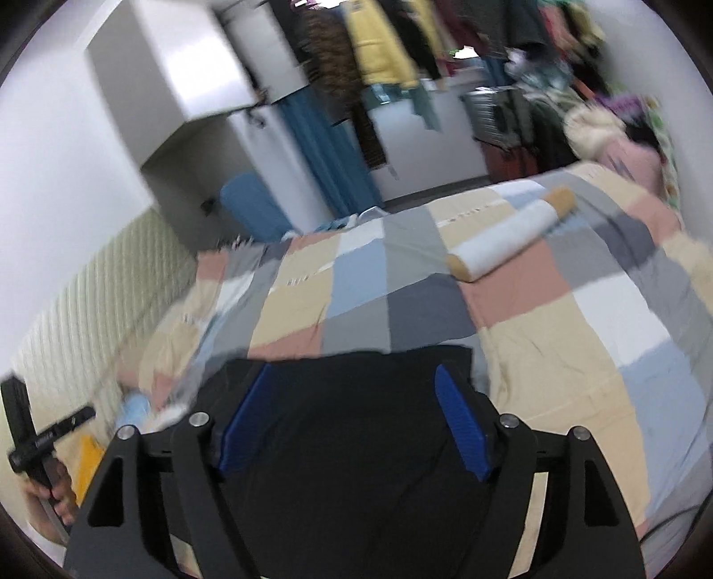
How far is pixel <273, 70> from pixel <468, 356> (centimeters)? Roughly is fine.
Close to 223 centimeters.
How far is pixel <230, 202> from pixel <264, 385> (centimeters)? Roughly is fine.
Close to 121 centimeters.
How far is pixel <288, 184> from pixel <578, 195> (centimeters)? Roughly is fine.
Close to 163 centimeters.
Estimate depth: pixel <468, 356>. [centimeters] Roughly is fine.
That's 36 centimeters.
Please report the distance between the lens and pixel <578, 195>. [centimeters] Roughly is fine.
Somewhere near 56 centimeters.
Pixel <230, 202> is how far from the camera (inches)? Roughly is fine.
I'd estimate 43 inches.
